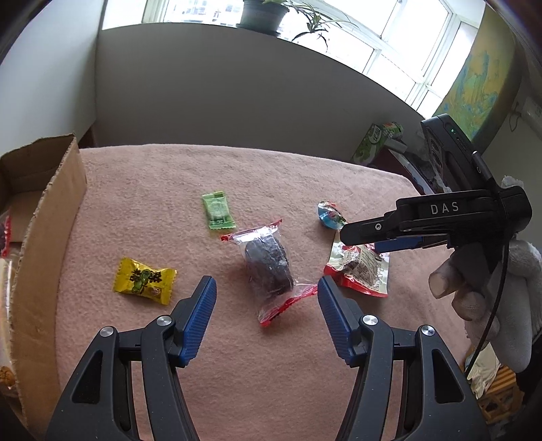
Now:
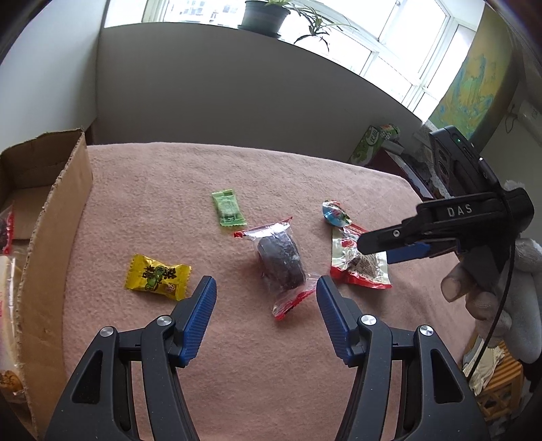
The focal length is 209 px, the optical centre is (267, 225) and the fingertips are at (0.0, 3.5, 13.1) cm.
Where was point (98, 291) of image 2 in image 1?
[88, 293]
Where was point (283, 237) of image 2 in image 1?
[270, 241]
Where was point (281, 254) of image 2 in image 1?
[266, 259]
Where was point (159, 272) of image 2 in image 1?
[145, 275]
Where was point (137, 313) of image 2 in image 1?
[124, 315]
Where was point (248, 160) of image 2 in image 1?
[241, 160]
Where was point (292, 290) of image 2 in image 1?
[279, 296]
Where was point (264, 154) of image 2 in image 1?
[258, 154]
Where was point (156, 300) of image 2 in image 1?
[142, 303]
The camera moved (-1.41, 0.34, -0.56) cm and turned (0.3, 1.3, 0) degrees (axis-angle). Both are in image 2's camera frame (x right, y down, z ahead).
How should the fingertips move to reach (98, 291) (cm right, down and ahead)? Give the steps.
Match in image 1: (88, 293)
Lens distortion: too large to triangulate
Depth ≈ 11.2 cm
Right of the camera ≈ -12.6 cm
Down from the camera ≈ 4.9 cm
From the fingertips = (right, down, depth) - fingertips = (-12.6, 4.9, 11.2) - (0.0, 3.5, 13.1) = (-12.6, 1.4, -1.9) cm
Between the fingers? no
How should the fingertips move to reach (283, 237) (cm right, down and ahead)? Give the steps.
Match in image 1: (270, 241)
Lens distortion: small
Without the rotation = (270, 241) rotated by (-0.3, -1.3, 0) degrees = (265, 242)
Parallax in x = 265 - 283 = -18 px
Pixels from centre = 265 - 267 = -2 px
Depth = (focal length × move right - pixels from centre × move ahead) / parallax = (209 × (-1.41) - (-2) × (-0.56)) / (-18) = (-294.69 - 1.12) / (-18) = -295.81 / (-18) = 16.4 cm
Right of the camera = (x - centre x) × depth / focal length = (283 - 267) × 16.4 / 209 = 1.3 cm
Down from the camera = (y - centre y) × depth / focal length = (237 - 225) × 16.4 / 209 = 0.9 cm
From the fingertips = (right, down, depth) - fingertips = (1.3, 0.9, 16.4) - (0.0, 3.5, 13.1) = (1.3, -2.6, 3.3) cm
Between the fingers? no
